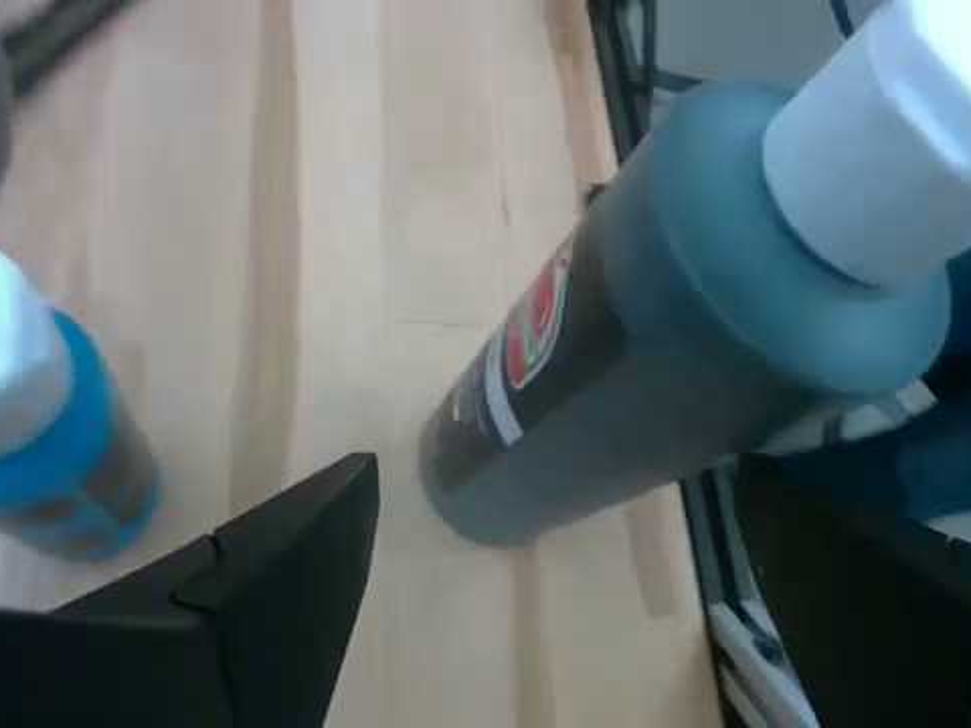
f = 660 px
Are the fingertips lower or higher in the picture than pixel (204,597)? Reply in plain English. In the picture, the fingertips appear higher than pixel (204,597).
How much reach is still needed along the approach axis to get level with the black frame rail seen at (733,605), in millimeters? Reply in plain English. Moving straight along its axis, the tool tip reaches the level of the black frame rail seen at (733,605) after 79 mm.
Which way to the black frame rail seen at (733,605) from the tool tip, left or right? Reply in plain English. To center on the black frame rail seen at (733,605), the arm must translate right.
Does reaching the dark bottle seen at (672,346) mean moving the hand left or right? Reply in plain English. Relative to the gripper, the dark bottle seen at (672,346) is on the right.
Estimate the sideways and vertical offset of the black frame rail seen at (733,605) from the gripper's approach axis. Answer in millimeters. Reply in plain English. The alignment correction needed for the black frame rail seen at (733,605) in the gripper's frame is 62 mm right and 91 mm down.
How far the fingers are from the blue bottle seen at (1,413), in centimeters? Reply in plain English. From the end effector fingertips to the blue bottle seen at (1,413) it is 8 cm.
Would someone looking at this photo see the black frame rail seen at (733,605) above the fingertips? No.
